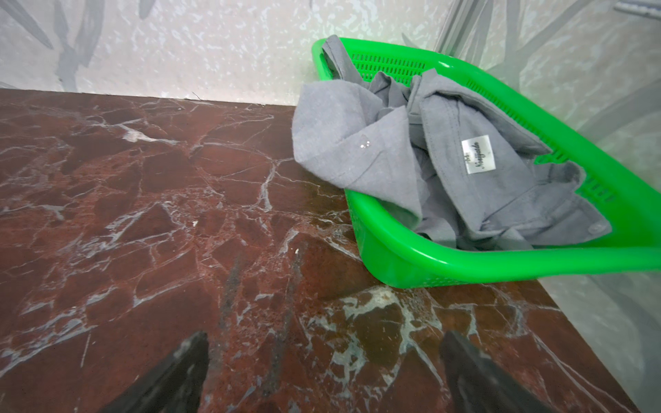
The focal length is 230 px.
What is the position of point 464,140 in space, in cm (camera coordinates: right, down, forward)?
(13.7, -6.1, 22.4)

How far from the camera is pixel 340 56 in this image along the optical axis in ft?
0.91

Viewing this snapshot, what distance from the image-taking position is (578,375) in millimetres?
187

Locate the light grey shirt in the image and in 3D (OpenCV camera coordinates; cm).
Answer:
(357, 143), at (2.1, -3.6, 13.9)

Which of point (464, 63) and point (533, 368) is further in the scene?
point (464, 63)

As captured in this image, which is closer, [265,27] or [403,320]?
[403,320]

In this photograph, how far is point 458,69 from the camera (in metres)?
0.37

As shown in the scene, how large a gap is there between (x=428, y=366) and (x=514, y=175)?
0.625 ft

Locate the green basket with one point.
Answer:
(501,257)

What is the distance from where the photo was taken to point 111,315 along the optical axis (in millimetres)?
167

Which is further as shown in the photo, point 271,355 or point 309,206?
point 309,206

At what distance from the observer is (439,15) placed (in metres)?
0.39

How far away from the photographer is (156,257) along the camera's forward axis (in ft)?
0.65

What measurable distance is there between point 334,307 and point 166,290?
5.30 inches

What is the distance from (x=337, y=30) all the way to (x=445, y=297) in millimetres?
394

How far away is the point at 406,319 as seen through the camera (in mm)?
196

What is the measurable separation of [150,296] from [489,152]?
1.026 feet

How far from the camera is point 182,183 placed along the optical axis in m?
0.26

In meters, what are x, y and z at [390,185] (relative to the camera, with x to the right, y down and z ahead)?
(0.040, -0.012, 0.136)
